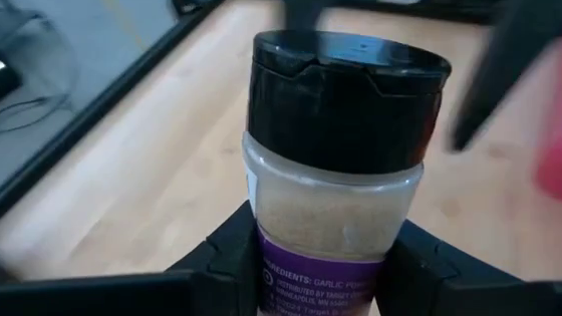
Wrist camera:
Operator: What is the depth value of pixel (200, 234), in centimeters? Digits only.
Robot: 31.5
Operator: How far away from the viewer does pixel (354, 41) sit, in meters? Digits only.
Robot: 0.079
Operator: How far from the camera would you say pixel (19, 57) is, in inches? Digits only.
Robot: 87.3
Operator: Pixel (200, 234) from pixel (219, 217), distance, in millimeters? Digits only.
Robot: 24
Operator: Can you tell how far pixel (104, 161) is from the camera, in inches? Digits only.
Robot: 15.4
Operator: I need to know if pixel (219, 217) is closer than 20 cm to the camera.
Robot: No.
